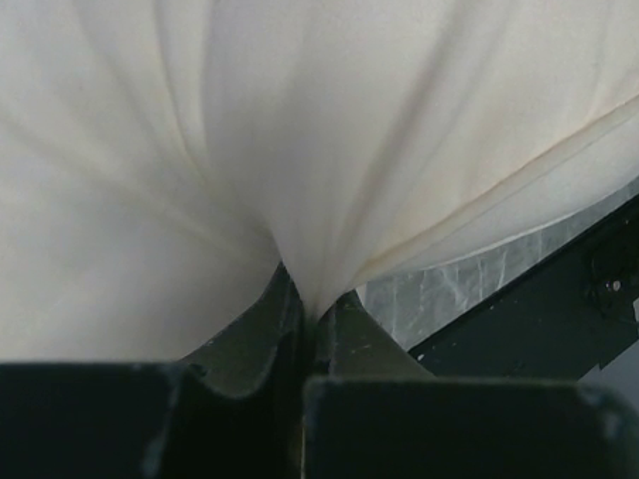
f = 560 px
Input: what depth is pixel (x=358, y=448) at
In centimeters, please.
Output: Roughly 3.2 cm from the viewpoint.
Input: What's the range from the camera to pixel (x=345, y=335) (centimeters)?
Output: Looks like 9.4 cm.
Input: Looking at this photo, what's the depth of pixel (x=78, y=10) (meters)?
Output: Maybe 0.240 m.
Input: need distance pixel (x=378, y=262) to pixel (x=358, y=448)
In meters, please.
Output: About 0.098 m.
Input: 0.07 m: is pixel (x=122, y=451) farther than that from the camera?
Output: No.
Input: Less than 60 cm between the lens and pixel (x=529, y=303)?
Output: Yes.
